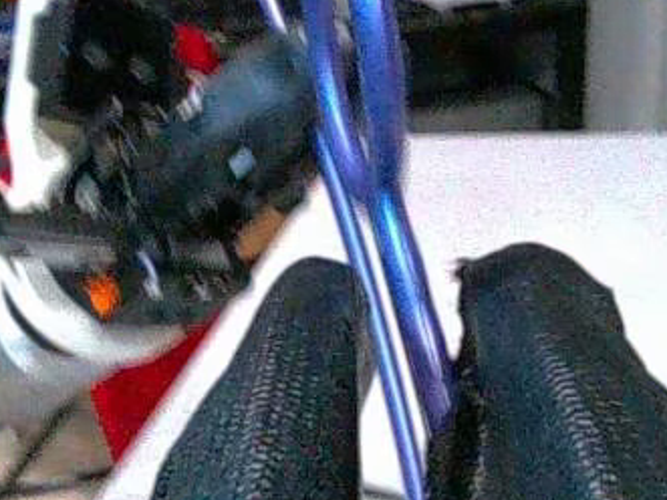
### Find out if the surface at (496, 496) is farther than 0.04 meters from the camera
Yes.

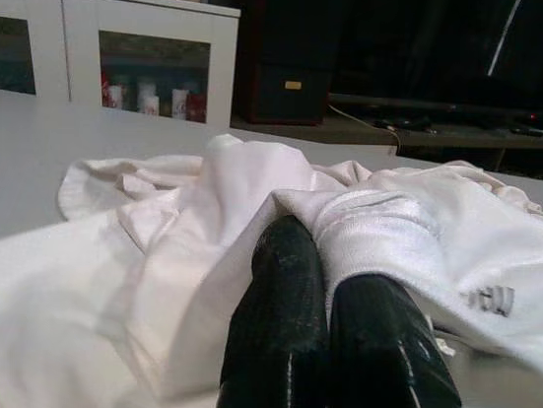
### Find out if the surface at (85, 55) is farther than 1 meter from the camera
No.

